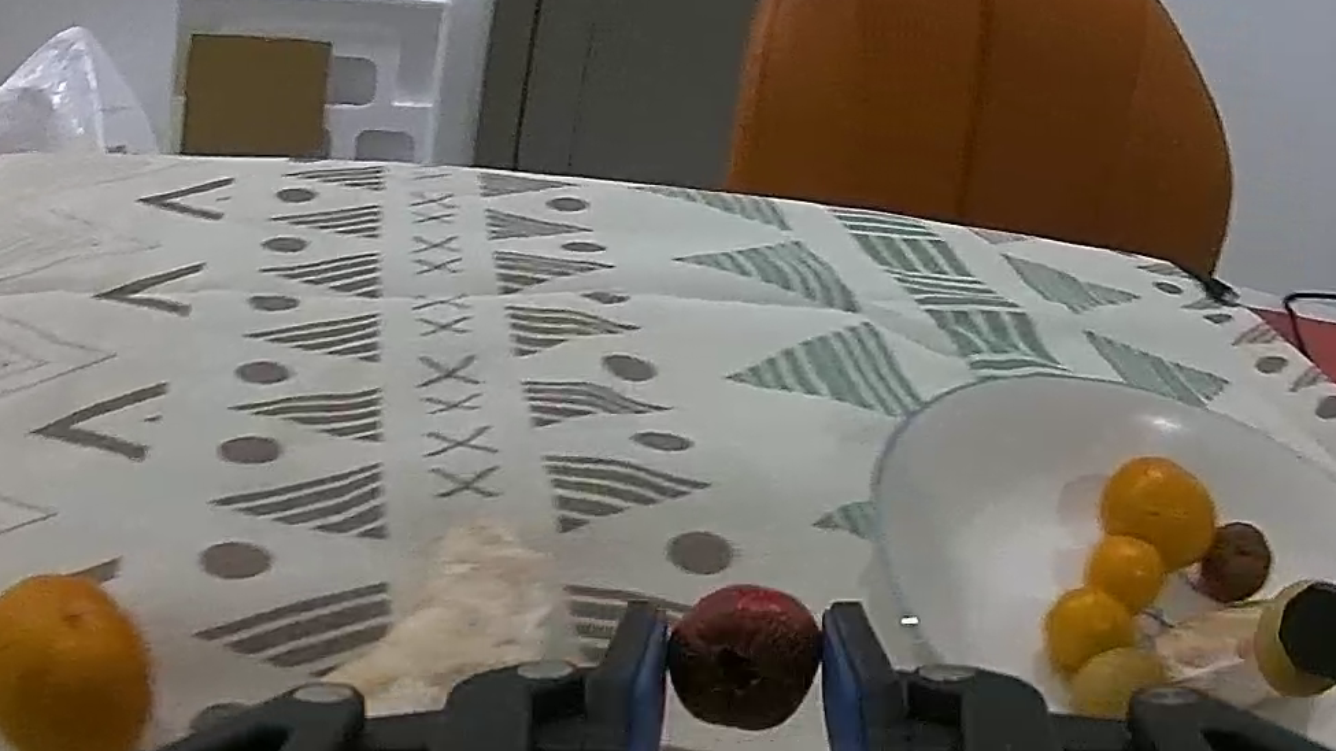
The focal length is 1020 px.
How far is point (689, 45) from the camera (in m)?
1.636
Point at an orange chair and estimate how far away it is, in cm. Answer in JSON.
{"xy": [980, 74], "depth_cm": 80.0}
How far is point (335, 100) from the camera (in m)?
1.514
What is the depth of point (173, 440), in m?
0.263
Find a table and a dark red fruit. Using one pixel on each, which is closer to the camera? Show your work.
Table: pixel (76, 348), depth ≈ 28.9 cm
Dark red fruit: pixel (747, 657), depth ≈ 14.0 cm
Compare the depths: 14.0 < 28.9
Closer to the camera: dark red fruit
